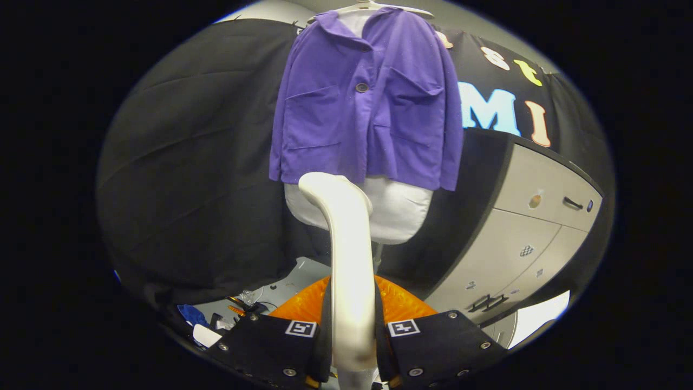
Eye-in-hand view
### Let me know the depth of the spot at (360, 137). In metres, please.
0.251m from the camera.

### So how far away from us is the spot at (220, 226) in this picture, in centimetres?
71.1cm.

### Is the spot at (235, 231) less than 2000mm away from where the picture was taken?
yes

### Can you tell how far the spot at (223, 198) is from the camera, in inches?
Roughly 27.5in from the viewpoint.

